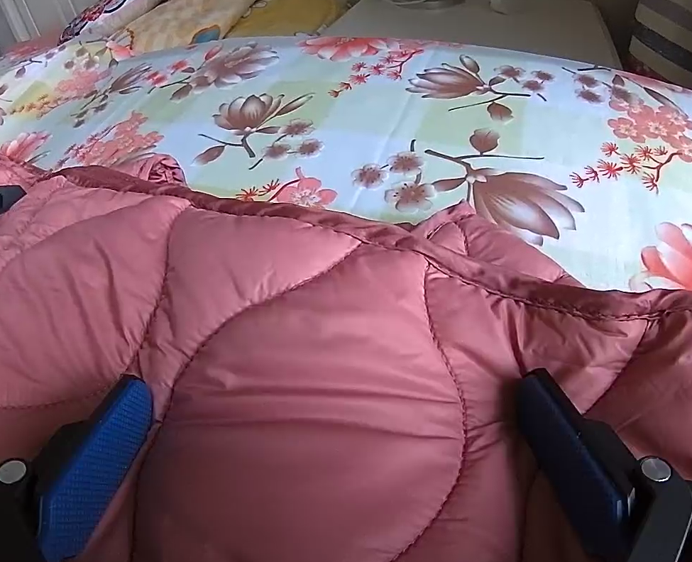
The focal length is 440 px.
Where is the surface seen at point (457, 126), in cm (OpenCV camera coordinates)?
(6.2, -8.4, 22.5)

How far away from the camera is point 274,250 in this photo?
12.7 cm

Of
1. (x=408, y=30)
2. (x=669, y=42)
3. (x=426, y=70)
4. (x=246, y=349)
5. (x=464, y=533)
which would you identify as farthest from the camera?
(x=408, y=30)

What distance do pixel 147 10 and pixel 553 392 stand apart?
3.320ft

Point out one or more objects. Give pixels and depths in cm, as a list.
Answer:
- floral-sheeted bed [404, 129]: 23.0 cm

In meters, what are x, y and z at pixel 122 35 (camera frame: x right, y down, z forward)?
(-0.460, -0.500, 0.709)

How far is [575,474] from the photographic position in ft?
0.254

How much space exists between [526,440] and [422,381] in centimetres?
3.2

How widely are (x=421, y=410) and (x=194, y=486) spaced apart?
0.188 ft

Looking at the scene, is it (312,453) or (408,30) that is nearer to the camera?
(312,453)

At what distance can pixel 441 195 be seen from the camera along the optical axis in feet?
0.642

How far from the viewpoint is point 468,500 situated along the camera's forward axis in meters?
0.091

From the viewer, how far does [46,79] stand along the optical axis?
0.376m

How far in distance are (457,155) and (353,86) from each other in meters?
0.099

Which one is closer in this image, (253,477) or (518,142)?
(253,477)

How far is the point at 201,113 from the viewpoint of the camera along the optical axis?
0.919ft

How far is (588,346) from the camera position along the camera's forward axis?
0.110 meters

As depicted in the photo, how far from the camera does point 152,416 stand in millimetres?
105
